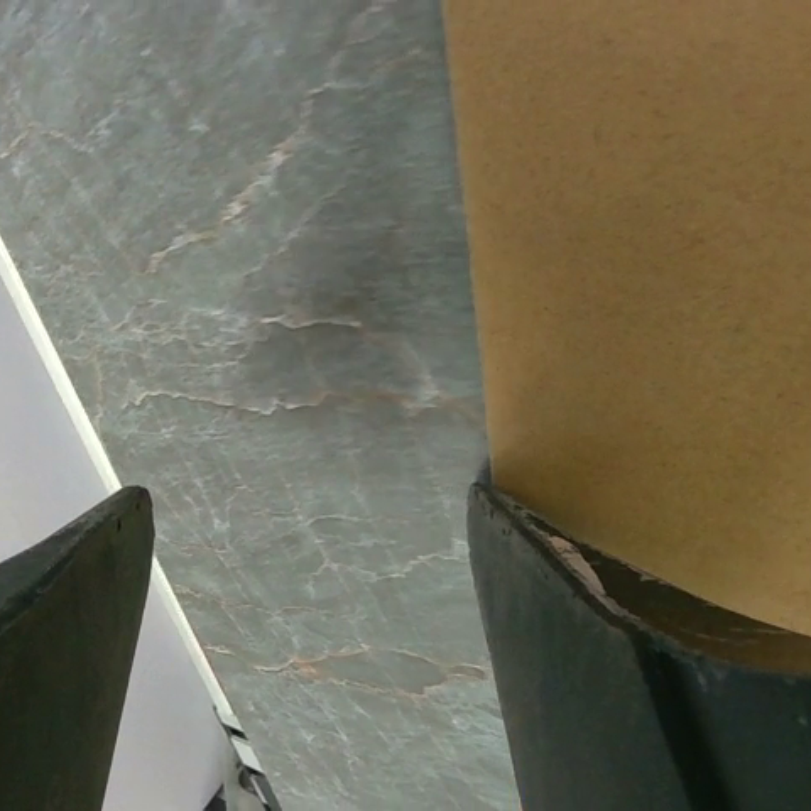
The separation between the fingertips and the brown backing board located at (x=744, y=161) measures 10cm.
